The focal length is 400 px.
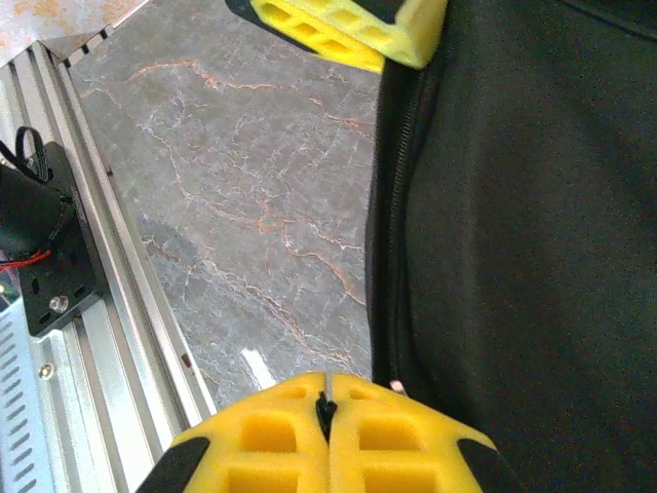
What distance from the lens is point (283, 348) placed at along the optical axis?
24.7 cm

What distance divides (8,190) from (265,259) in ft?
0.68

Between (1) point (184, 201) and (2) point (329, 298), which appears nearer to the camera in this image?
(2) point (329, 298)

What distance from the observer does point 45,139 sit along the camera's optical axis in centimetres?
42.1

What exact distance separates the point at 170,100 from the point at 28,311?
0.22 m

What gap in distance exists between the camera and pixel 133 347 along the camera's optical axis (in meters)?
0.28

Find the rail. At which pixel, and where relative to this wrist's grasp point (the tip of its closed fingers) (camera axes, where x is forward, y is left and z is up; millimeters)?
(92, 307), offset (219, 188, -15)

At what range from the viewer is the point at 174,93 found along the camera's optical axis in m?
0.38

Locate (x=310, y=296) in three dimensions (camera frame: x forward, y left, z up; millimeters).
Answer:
(255, 14, -34)

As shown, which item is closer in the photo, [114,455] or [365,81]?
[114,455]

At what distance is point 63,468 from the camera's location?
264mm

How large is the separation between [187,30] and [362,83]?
0.746 feet

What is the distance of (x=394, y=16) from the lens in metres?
0.12

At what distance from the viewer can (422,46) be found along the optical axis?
5.26 inches

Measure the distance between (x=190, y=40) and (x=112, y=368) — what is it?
0.32 metres

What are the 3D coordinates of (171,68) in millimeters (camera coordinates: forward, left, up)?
(398, 160, 174)

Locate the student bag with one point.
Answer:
(534, 206)

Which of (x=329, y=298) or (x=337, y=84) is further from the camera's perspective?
(x=337, y=84)

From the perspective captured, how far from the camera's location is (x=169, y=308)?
287 mm
